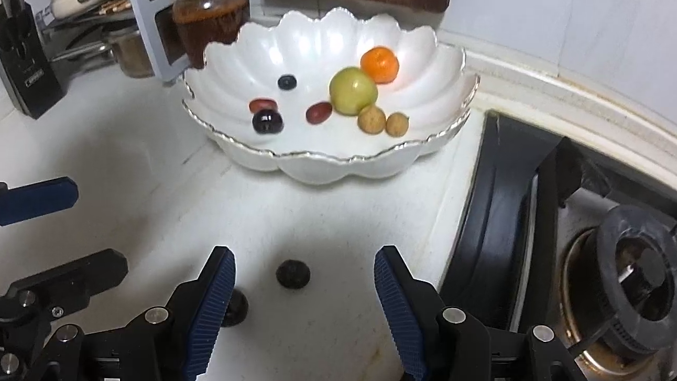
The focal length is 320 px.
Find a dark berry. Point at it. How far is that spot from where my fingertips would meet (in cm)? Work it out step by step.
Where the fingertips would meet: pixel (306, 254), depth: about 12.9 cm
Dark berry: pixel (294, 272), depth: about 20.5 cm
Ahead = object depth - fingertip depth = 20.5 - 12.9 = 7.6 cm
Right of the fingertips: about -0.8 cm
Down from the fingertips: about 3.4 cm
Total distance = sqrt(ahead^2 + right^2 + down^2) = sqrt(7.6^2 + (-0.8)^2 + 3.4^2) = 8.4 cm
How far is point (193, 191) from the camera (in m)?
0.281
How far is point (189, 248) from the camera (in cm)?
23.7
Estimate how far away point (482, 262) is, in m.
0.201
